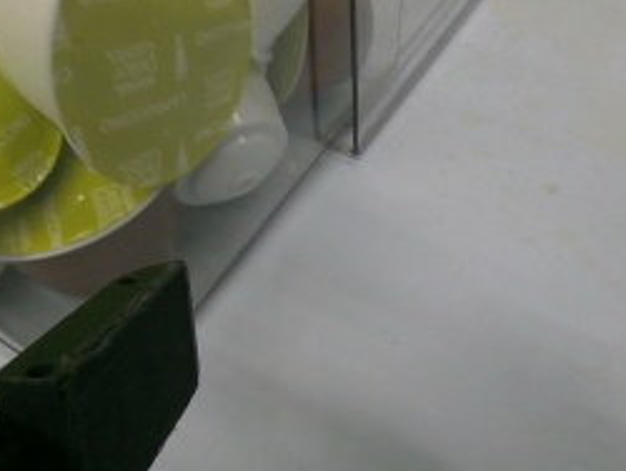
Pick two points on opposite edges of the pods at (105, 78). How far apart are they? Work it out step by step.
Actual size ≈ 4.7 cm
Endpoints: (11, 78), (246, 78)
Size in pixels = 246 − 11 = 235 px
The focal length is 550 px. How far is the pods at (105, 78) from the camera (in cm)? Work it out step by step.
Distance = focal length × actual size ÷ size in pixels = 550 × 4.7 ÷ 235 = 11.0 cm
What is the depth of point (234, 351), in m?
0.153
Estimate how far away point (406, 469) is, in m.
0.136
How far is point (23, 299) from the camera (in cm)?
13.8
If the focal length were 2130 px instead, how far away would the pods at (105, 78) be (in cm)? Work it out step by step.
Distance = focal length × actual size ÷ size in pixels = 2130 × 4.7 ÷ 235 = 42.6 cm
